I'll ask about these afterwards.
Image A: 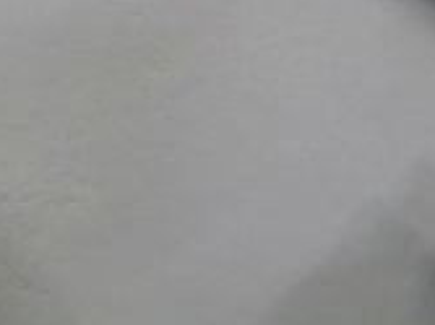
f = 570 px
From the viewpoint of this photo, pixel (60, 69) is 11.6cm away.
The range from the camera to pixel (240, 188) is 10.8cm.
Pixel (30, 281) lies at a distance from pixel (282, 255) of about 4.5cm.
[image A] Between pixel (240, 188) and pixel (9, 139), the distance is 4.6cm.
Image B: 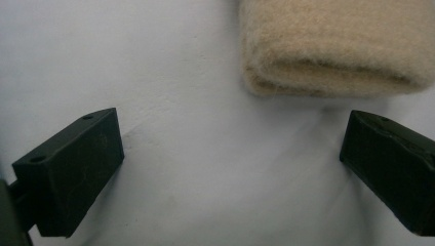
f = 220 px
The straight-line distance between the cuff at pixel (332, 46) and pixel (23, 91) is 13.7cm.
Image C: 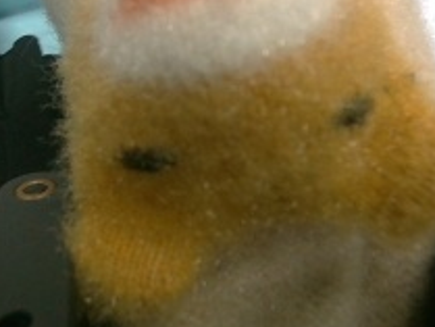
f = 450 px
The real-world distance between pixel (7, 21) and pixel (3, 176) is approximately 10.8cm.
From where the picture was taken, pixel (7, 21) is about 25.3cm away.
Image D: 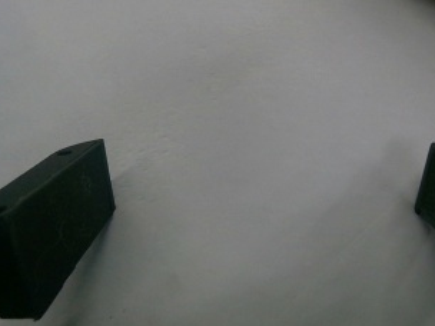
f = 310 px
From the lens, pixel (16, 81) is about 12.1cm away.
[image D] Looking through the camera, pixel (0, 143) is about 11.1cm away.
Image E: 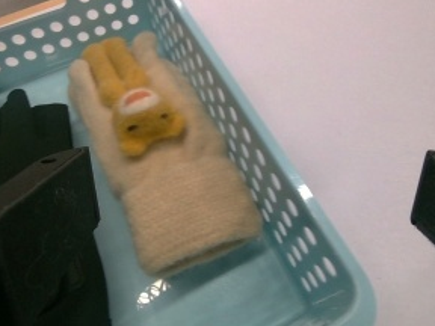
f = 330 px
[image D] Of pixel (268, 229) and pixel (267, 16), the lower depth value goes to pixel (268, 229).
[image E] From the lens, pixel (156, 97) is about 19.2cm away.
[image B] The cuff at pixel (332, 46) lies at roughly 7.5cm from the camera.
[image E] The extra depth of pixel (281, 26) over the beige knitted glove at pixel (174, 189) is 12.4cm.
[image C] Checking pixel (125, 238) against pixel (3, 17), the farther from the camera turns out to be pixel (3, 17).
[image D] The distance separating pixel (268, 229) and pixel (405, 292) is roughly 4.3cm.
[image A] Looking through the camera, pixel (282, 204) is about 10.8cm away.
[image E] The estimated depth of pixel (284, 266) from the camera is 19.8cm.
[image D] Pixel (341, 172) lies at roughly 10.0cm from the camera.
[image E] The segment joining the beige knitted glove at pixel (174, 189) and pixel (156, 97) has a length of 5.5cm.
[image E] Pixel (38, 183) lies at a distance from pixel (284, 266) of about 15.9cm.
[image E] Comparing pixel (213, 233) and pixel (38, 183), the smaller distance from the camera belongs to pixel (38, 183).
